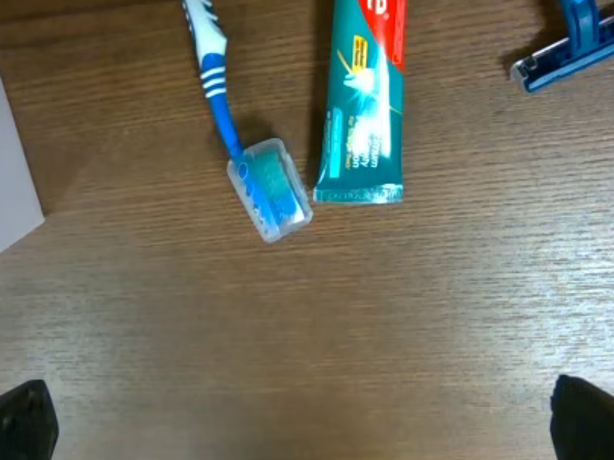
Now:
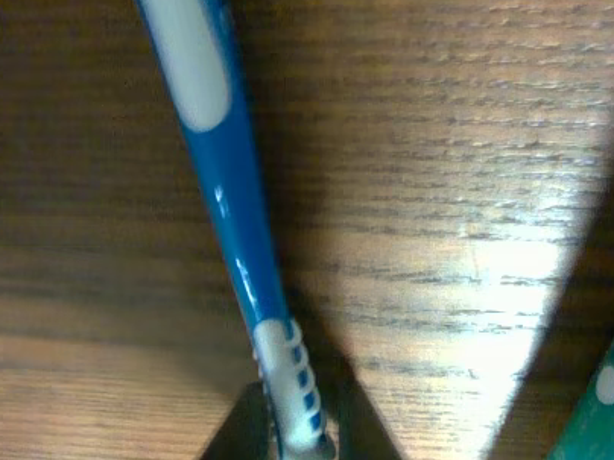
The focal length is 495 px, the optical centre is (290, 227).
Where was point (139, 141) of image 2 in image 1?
out of view
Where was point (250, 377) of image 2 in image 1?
[180, 15]
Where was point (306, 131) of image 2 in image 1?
out of view
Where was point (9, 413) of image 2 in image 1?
[56, 77]
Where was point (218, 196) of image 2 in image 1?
out of view
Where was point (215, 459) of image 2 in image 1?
on the gripper
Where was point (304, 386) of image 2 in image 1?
out of view
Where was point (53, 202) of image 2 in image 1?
out of view
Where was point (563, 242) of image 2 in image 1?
out of view
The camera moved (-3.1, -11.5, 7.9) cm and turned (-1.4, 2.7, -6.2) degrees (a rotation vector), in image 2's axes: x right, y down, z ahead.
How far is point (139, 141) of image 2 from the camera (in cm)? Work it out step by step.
Same point in image 1: out of view, so can't triangulate
Depth ≈ 7.9 cm
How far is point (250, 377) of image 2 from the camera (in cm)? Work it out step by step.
Same point in image 1: (180, 15)
Lens distortion: small
With the camera's turn undone = (180, 15) rotated by (1.4, -2.7, 6.2) degrees = (179, -14)
Shift in y = -14 − 377 = -391 px
Pixels from centre = -14 − 227 = -241 px
Depth = (focal length × move down − pixels from centre × move ahead) / shift = (495 × (-11.5) − (-241) × 7.9) / (-391) = (-5692.5 − (-1903.9)) / (-391) = -3788.6 / (-391) = 9.7 cm
